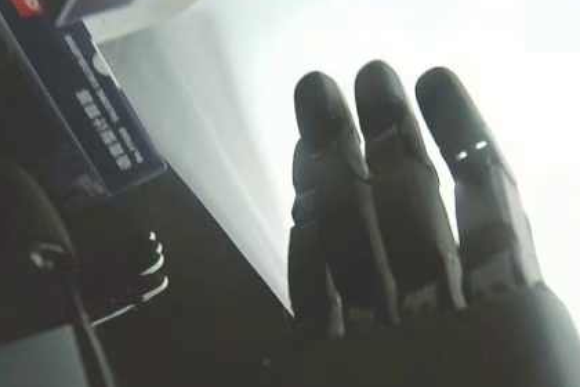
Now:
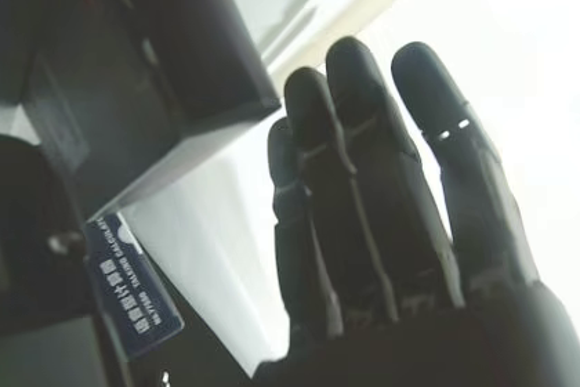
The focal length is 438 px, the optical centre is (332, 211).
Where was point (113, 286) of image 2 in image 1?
[92, 119]
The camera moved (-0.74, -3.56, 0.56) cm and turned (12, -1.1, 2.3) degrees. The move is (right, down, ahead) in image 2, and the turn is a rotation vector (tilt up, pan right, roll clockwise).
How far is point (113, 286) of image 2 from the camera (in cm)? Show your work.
Match in image 1: (92, 119)
Lens distortion: small
Without the rotation = (92, 119) rotated by (-12, 1.1, -2.3) degrees = (106, 222)
Shift in y = 222 − 286 = -64 px
Pixels from centre = 222 − 211 = 11 px
Depth = (focal length × move down − pixels from centre × move ahead) / shift = (438 × (-3.56) − 11 × 0.56) / (-64) = (-1559.28 − 6.16) / (-64) = -1565.44 / (-64) = 24.5 cm
